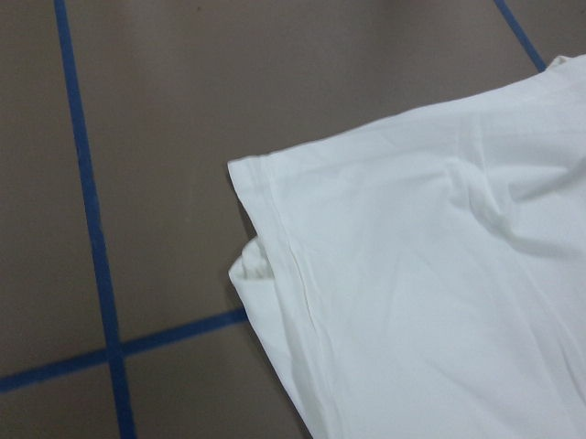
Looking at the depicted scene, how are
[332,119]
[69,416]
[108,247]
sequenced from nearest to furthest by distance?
[69,416] < [108,247] < [332,119]

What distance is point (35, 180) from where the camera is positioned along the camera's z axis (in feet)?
1.056

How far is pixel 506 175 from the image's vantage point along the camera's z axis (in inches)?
13.05

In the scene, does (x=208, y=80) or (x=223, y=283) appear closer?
(x=223, y=283)

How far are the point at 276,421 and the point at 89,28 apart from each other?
1.176 feet

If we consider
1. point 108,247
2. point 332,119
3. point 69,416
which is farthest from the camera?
point 332,119

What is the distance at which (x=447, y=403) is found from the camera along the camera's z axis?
0.273m

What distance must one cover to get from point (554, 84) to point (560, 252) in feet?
0.518

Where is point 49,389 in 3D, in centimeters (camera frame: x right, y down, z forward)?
(-15.6, 10.7, 27.1)

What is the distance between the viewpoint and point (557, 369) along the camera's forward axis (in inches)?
11.18

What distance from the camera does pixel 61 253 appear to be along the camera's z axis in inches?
11.91

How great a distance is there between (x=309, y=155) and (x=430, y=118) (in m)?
0.108

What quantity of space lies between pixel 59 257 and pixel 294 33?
269 mm

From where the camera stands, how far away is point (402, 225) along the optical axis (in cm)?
31.5

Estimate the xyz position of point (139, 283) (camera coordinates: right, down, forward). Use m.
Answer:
(-0.107, 0.043, 0.297)

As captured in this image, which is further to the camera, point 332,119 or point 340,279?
point 332,119

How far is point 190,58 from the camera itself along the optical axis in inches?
14.49

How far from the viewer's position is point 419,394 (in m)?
0.274

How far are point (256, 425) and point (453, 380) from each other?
0.428ft

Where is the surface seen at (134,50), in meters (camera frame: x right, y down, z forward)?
(-0.138, -0.149, 0.369)

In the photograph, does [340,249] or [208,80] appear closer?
[340,249]

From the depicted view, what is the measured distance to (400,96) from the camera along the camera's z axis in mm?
362

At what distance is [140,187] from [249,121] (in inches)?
3.98
